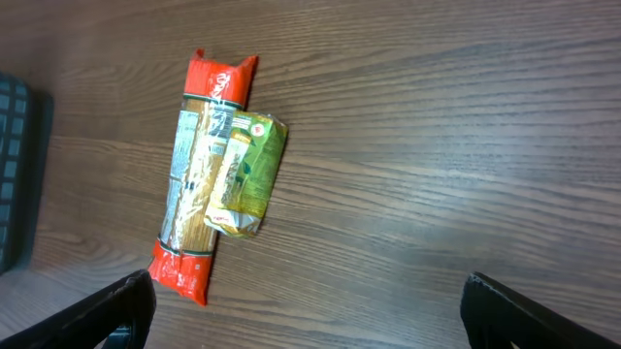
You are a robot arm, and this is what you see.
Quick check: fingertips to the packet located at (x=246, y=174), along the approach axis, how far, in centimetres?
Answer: Roughly 23.3 centimetres.
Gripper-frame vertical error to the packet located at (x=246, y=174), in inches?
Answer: Down: 2.8 inches.
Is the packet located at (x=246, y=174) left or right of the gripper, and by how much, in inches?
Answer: Left: 2.6 inches.
